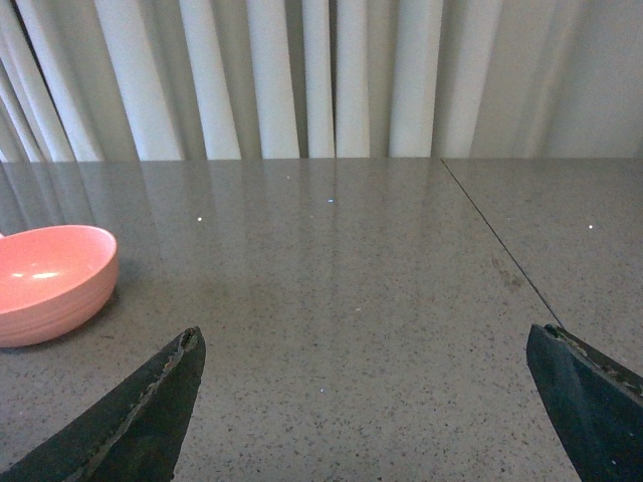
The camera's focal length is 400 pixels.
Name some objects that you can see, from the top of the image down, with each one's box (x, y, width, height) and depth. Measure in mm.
- white curtain: [0, 0, 643, 162], 668 mm
- pink plastic bowl: [0, 225, 118, 122], 373 mm

